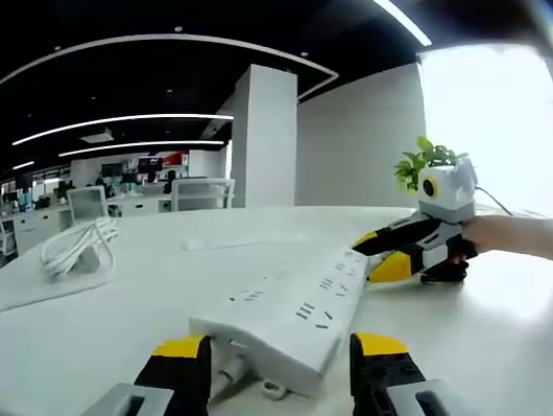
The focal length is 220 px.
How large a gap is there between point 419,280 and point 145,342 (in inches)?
12.03

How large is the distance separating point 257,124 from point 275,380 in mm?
2791

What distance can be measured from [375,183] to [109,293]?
2771 mm

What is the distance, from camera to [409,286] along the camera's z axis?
0.216 m

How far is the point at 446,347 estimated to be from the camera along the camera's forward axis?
0.344 ft

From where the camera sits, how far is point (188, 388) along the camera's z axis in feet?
0.176

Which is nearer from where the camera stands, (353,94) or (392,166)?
(392,166)

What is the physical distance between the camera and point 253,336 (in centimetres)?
9.6

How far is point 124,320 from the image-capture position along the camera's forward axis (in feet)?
0.448

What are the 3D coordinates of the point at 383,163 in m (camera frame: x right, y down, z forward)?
(1.276, -0.564, 2.411)

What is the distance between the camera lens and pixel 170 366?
65mm

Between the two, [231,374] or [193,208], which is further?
[193,208]

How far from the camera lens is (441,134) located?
1.780 meters

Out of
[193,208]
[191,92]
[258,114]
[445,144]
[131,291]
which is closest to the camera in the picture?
[131,291]

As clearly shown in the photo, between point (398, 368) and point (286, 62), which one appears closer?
point (398, 368)

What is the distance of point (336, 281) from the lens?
17.5 centimetres

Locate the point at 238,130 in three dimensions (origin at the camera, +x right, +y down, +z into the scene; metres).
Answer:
(-0.513, -1.075, 2.876)

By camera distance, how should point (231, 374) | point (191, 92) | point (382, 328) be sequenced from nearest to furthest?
point (231, 374) < point (382, 328) < point (191, 92)

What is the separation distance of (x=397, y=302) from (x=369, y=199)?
2.654 m

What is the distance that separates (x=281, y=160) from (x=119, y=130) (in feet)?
14.722

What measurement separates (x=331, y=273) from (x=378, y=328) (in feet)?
0.215

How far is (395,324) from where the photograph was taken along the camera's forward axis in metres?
0.148

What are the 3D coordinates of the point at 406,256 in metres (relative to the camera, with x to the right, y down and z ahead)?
(0.140, 0.048, 0.204)
